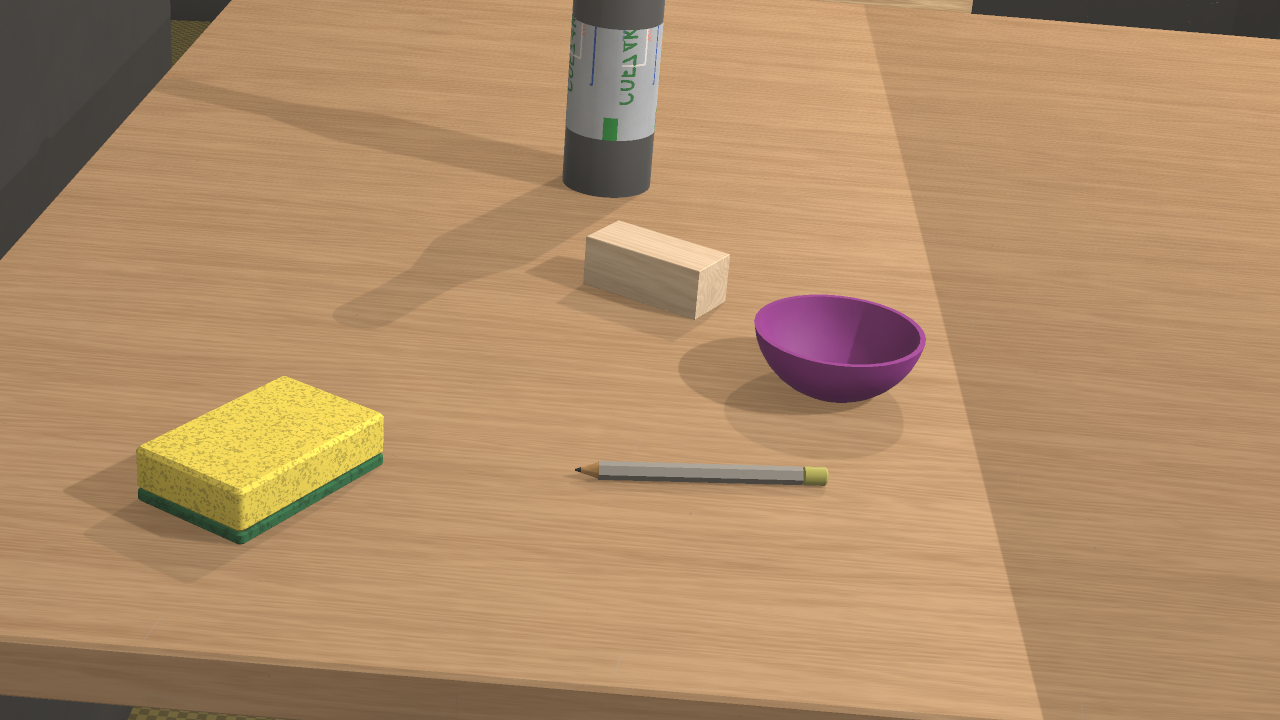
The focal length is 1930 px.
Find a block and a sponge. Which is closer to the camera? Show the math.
Block: pixel (656, 269), depth ≈ 112.0 cm
Sponge: pixel (259, 458), depth ≈ 87.4 cm
Depths: 87.4 < 112.0
Closer: sponge
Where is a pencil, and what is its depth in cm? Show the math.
Location: (706, 473)
Endpoints: (575, 469), (827, 476)
Apparent size = √((827 − 575)² + (476 − 469)²) = 252 px
Physical size ≈ 12.3 cm
Distance from the camera = focal length × physical size ÷ apparent size = 1930 × 12.3 ÷ 252 = 94.2 cm
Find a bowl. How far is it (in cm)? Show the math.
Location: (838, 342)
Endpoints: (760, 349), (923, 349)
Apparent size = 923 − 760 = 163 px
Physical size ≈ 9.2 cm
Distance from the camera = focal length × physical size ÷ apparent size = 1930 × 9.2 ÷ 163 = 108.9 cm
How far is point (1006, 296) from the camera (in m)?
1.18
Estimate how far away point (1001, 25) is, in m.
1.76
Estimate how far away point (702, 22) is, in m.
1.70
